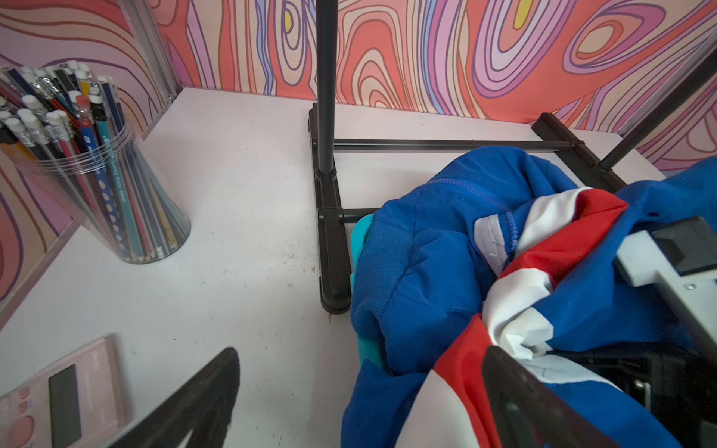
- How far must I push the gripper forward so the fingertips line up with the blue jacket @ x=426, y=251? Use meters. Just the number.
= 0.101
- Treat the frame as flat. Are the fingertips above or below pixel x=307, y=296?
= below
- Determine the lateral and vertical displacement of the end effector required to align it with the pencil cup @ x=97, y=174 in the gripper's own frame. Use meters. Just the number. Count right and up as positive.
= (-0.226, 0.024)
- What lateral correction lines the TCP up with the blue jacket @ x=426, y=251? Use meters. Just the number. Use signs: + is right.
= 0.051
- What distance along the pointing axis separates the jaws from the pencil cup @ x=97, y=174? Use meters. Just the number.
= 0.147
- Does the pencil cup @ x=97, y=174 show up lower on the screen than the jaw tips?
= no
